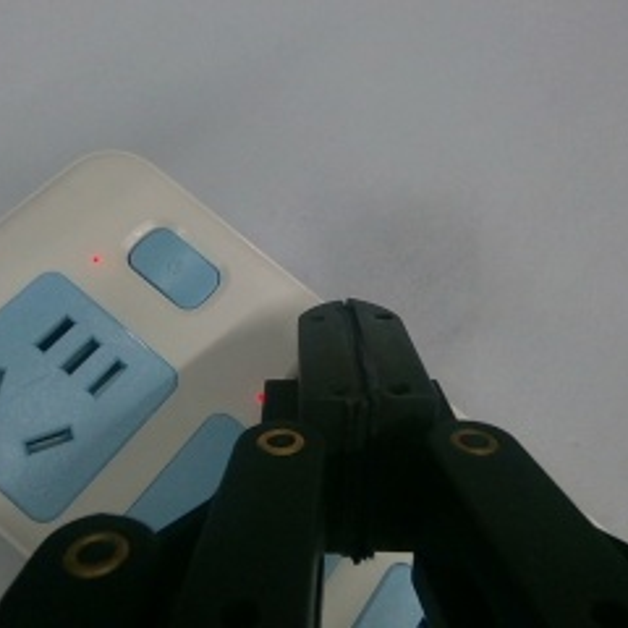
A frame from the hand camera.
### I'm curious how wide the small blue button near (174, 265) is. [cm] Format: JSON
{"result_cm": 1.2}

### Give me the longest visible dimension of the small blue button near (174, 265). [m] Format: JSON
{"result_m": 0.018}

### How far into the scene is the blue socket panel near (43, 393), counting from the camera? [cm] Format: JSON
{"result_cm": 10.1}

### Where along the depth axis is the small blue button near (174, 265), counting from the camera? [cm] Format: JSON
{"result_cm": 11.6}

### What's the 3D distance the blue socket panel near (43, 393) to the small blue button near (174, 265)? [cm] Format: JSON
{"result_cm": 3.5}

